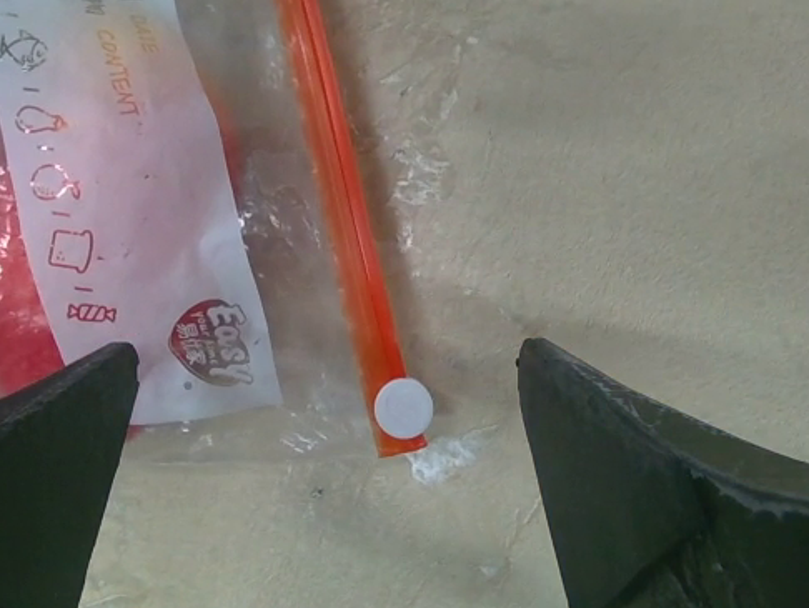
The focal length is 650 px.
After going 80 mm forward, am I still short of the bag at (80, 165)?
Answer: Nope.
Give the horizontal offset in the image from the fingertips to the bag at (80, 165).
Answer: 6.0 cm left, more or less.
